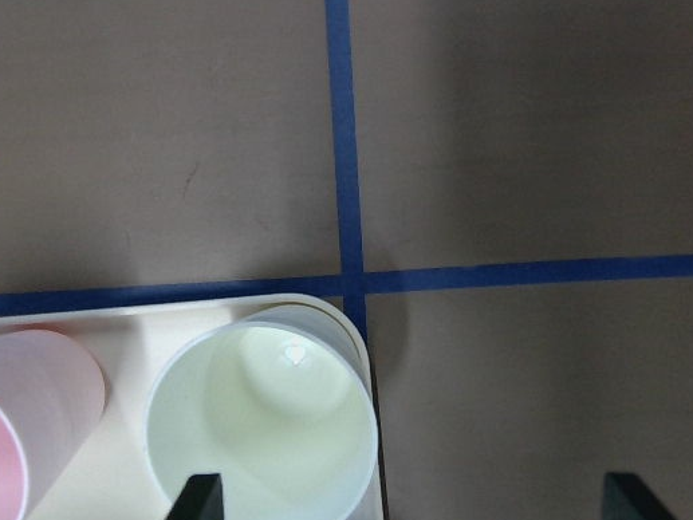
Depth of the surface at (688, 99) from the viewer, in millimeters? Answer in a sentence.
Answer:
The distance between the lens and the surface at (688, 99) is 261 mm.
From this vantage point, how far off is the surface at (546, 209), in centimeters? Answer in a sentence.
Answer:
The range from the camera to the surface at (546, 209) is 27.1 cm.
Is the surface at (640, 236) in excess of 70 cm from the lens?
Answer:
No.
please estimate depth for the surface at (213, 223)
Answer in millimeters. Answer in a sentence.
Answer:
The distance from the camera to the surface at (213, 223) is 281 mm.
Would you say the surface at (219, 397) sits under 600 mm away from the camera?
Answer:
Yes.
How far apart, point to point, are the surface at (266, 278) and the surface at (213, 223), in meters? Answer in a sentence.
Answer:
In the real scene, the surface at (266, 278) and the surface at (213, 223) are separated by 0.034 m, point to point.
